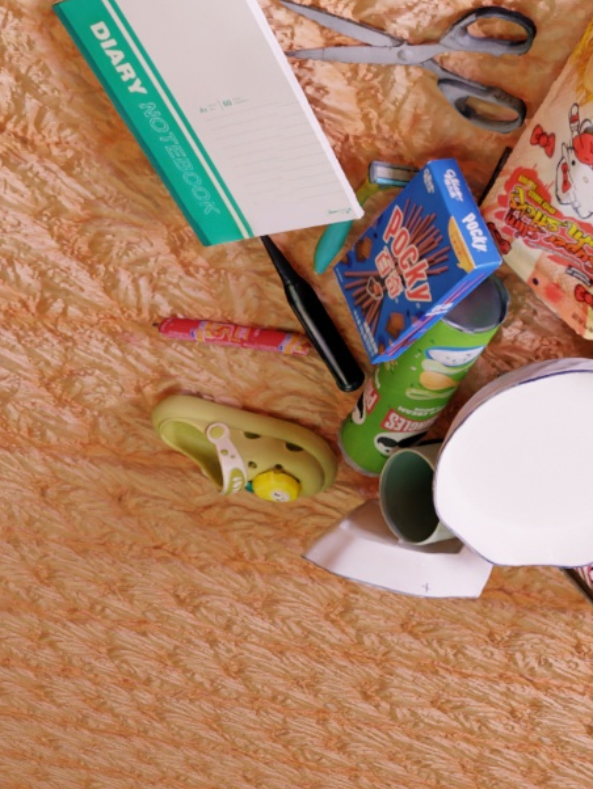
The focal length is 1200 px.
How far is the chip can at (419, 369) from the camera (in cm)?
99.4
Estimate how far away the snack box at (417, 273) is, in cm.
87.0
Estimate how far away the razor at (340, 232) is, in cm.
89.8
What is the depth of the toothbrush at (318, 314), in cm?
98.8
